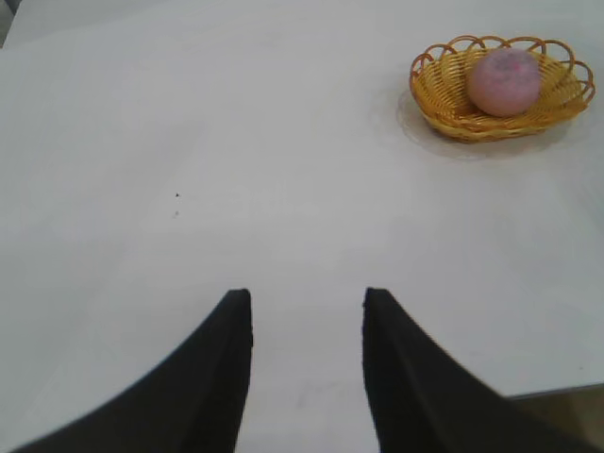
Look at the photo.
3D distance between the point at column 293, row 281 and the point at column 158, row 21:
14 inches
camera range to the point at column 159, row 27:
22 inches
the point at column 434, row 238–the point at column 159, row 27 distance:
15 inches
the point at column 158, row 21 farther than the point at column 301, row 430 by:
10 inches
